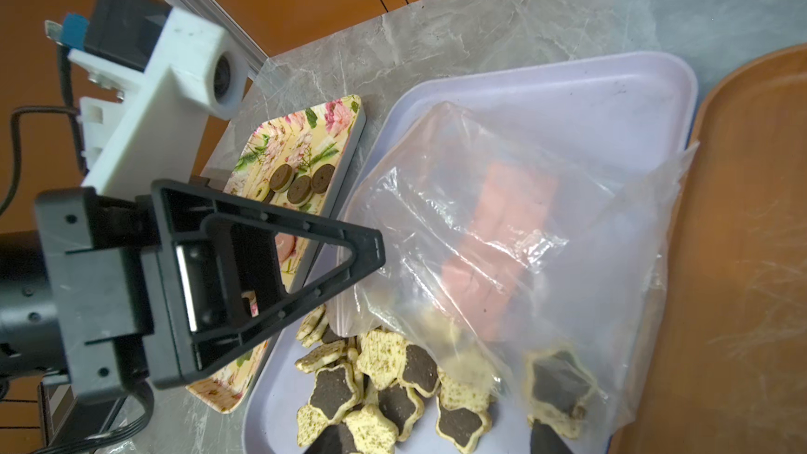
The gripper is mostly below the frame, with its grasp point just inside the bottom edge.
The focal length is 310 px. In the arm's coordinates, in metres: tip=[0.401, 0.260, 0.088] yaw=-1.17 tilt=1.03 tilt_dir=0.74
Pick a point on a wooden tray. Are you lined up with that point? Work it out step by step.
Wooden tray: at (783, 291)
Spot straight below the gripper: (509, 441)
Error right in the image ≈ 0.116 m
Error up in the image ≈ 0.050 m
Image right, in the arm's axes = (cos(yaw), sin(yaw)) = (cos(-1.17), sin(-1.17)) = (0.390, -0.921)
Image up, in the arm's axes = (-sin(yaw), cos(yaw)) = (0.921, 0.390)
Move = error right × image right + error up × image up = 0.116 × (0.390, -0.921) + 0.050 × (0.921, 0.390) = (0.091, -0.087) m
Target = tip + move = (0.401, 0.260) + (0.091, -0.087) = (0.492, 0.173) m
Length of the move = √(0.091² + (-0.087)²) = 0.126 m
Lined up (within 0.02 m)? 0.126 ≥ 0.02, so no
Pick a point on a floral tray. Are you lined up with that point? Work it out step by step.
Floral tray: at (333, 117)
Spot straight below the gripper: (509, 441)
Error right in the image ≈ -0.170 m
Error up in the image ≈ 0.298 m
Image right, in the arm's axes = (cos(yaw), sin(yaw)) = (cos(-1.17), sin(-1.17)) = (0.390, -0.921)
Image up, in the arm's axes = (-sin(yaw), cos(yaw)) = (0.921, 0.390)
Move = error right × image right + error up × image up = -0.170 × (0.390, -0.921) + 0.298 × (0.921, 0.390) = (0.208, 0.273) m
Target = tip + move = (0.401, 0.260) + (0.208, 0.273) = (0.609, 0.533) m
Length of the move = √(0.208² + 0.273²) = 0.343 m
Lined up (within 0.02 m)? 0.343 ≥ 0.02, so no
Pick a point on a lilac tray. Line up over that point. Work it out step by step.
Lilac tray: at (604, 82)
Spot straight below the gripper: (509, 441)
Error right in the image ≈ 0.082 m
Error up in the image ≈ 0.188 m
Image right, in the arm's axes = (cos(yaw), sin(yaw)) = (cos(-1.17), sin(-1.17)) = (0.390, -0.921)
Image up, in the arm's axes = (-sin(yaw), cos(yaw)) = (0.921, 0.390)
Move = error right × image right + error up × image up = 0.082 × (0.390, -0.921) + 0.188 × (0.921, 0.390) = (0.205, -0.002) m
Target = tip + move = (0.401, 0.260) + (0.205, -0.002) = (0.606, 0.258) m
Length of the move = √(0.205² + (-0.002)²) = 0.205 m
Already lined up (within 0.02 m)? 0.205 ≥ 0.02, so no
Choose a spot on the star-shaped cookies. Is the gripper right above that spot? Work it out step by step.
Star-shaped cookies: at (381, 386)
Spot straight below the gripper: (509, 441)
Error right in the image ≈ -0.064 m
Error up in the image ≈ 0.024 m
Image right, in the arm's axes = (cos(yaw), sin(yaw)) = (cos(-1.17), sin(-1.17)) = (0.390, -0.921)
Image up, in the arm's axes = (-sin(yaw), cos(yaw)) = (0.921, 0.390)
Move = error right × image right + error up × image up = -0.064 × (0.390, -0.921) + 0.024 × (0.921, 0.390) = (-0.003, 0.068) m
Target = tip + move = (0.401, 0.260) + (-0.003, 0.068) = (0.398, 0.328) m
Length of the move = √((-0.003)² + 0.068²) = 0.068 m
Lined up (within 0.02 m)? 0.068 ≥ 0.02, so no
